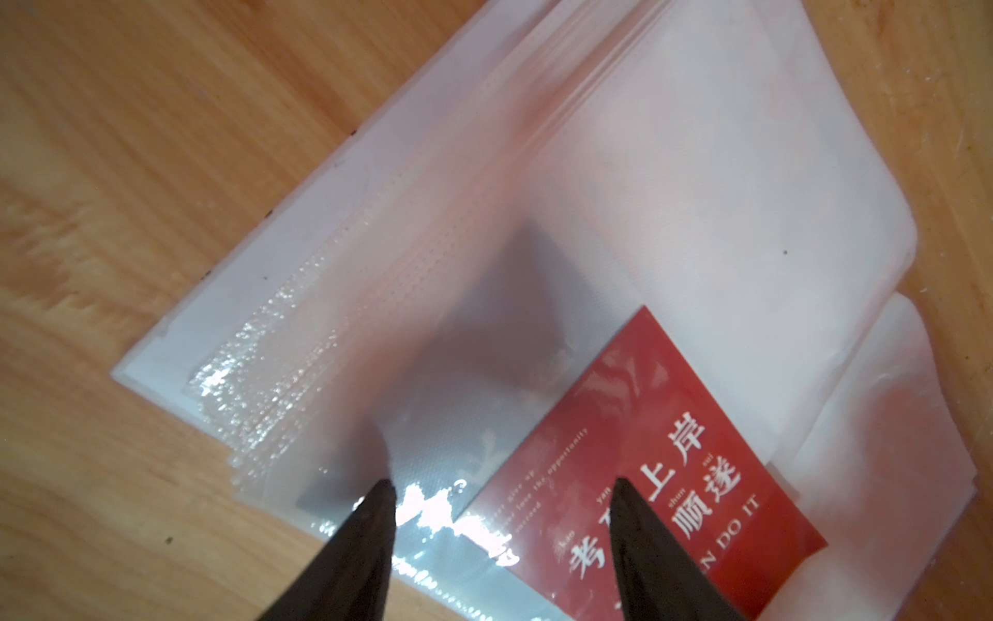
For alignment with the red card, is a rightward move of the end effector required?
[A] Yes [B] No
A
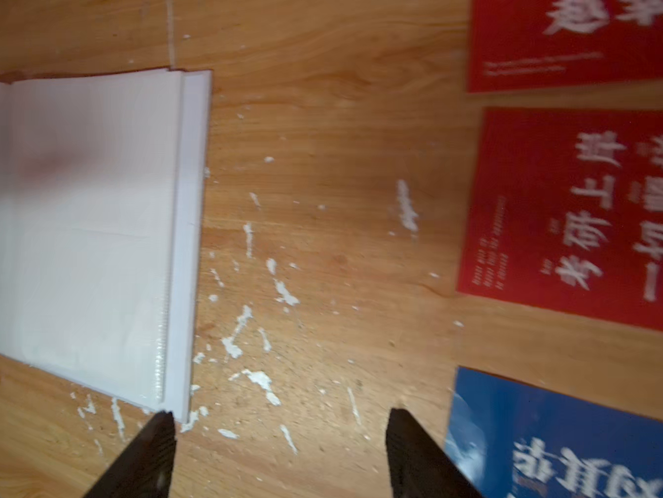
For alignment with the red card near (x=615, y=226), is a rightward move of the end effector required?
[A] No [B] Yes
B
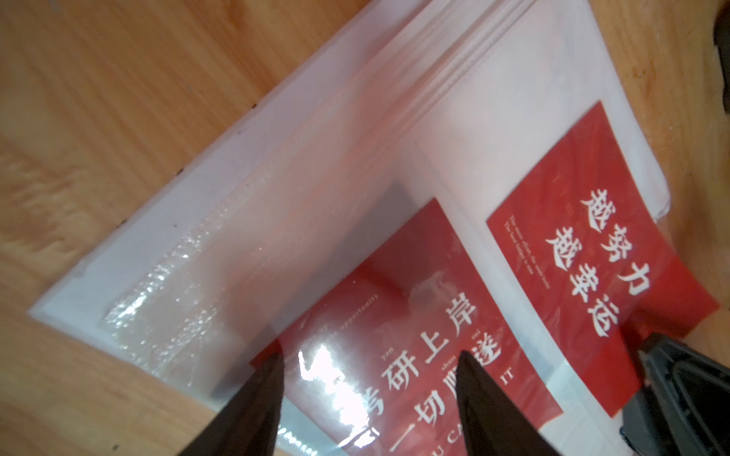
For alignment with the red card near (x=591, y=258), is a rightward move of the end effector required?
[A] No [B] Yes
B
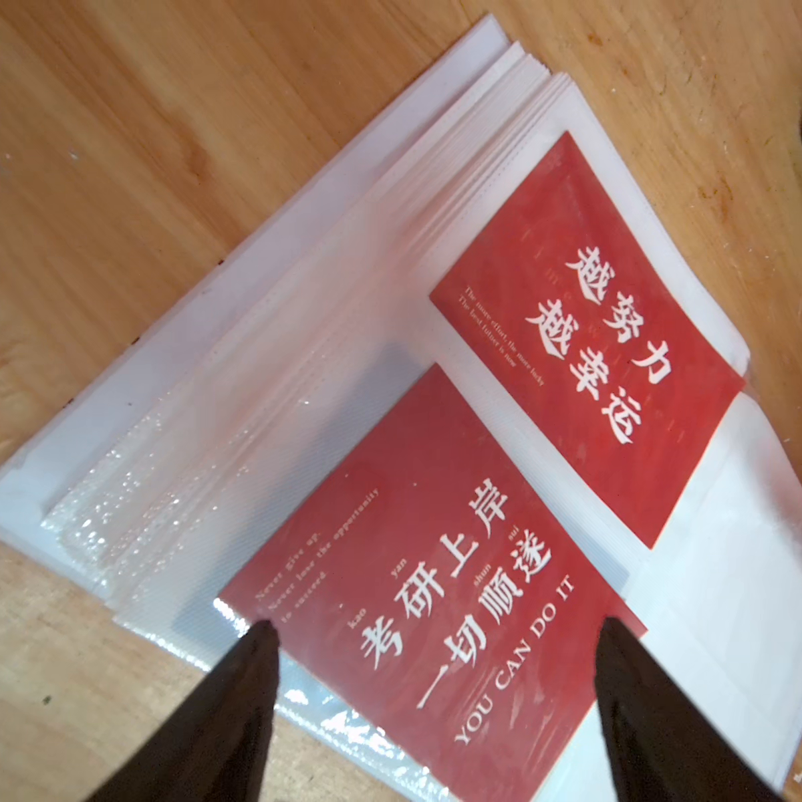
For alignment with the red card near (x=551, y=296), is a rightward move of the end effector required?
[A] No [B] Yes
B
